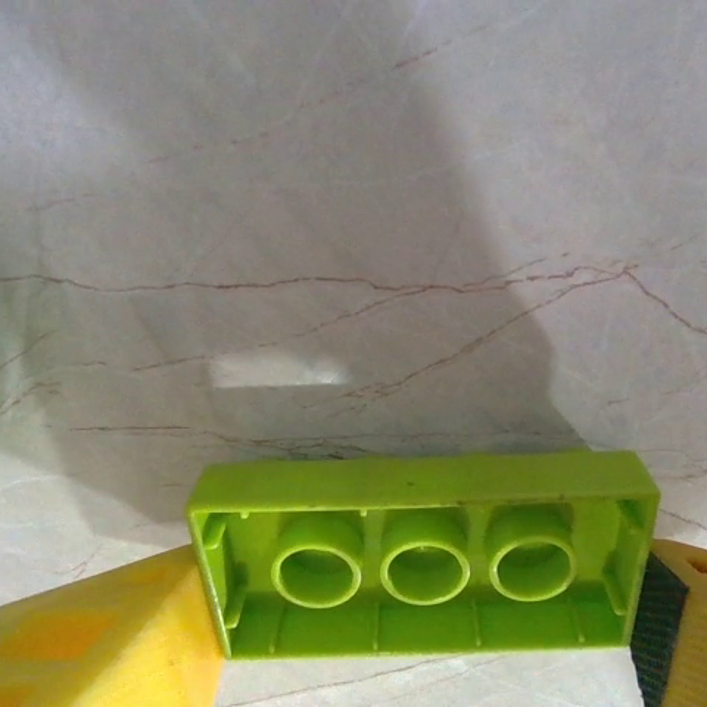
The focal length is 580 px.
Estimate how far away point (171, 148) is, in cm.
7.0
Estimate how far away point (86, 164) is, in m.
0.070
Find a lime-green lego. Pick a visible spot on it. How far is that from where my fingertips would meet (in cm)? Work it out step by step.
Where the fingertips would meet: at (428, 573), depth ≈ 9.3 cm
Lime-green lego: at (377, 556), depth ≈ 9.0 cm
Ahead = object depth - fingertip depth = 9.0 - 9.3 = -0.3 cm
Right of the fingertips ≈ -0.8 cm
Down from the fingertips ≈ -0.4 cm
Total distance = sqrt(ahead^2 + right^2 + down^2) = sqrt((-0.3)^2 + (-0.8)^2 + (-0.4)^2) = 0.9 cm
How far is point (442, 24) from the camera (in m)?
0.064
